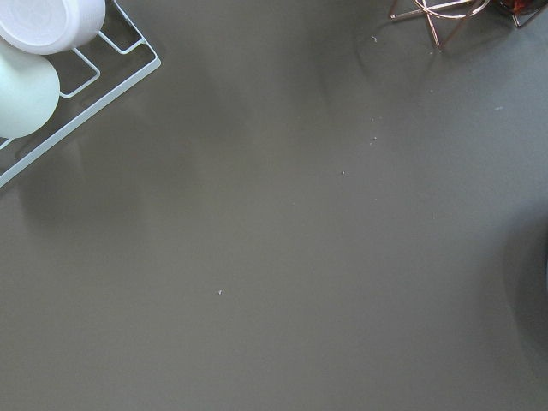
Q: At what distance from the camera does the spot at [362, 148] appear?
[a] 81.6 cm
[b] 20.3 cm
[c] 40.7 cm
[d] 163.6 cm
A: [c] 40.7 cm
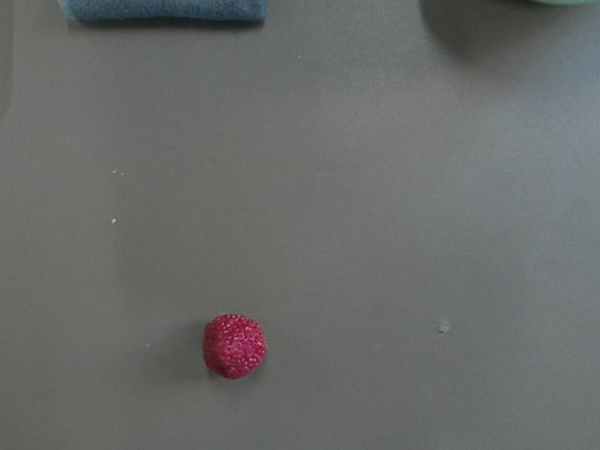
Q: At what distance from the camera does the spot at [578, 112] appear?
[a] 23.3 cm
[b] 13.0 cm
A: [a] 23.3 cm
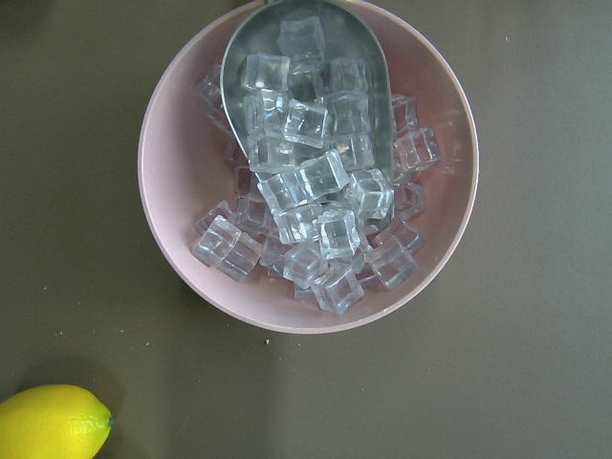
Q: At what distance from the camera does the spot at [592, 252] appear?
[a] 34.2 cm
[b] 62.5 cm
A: [a] 34.2 cm
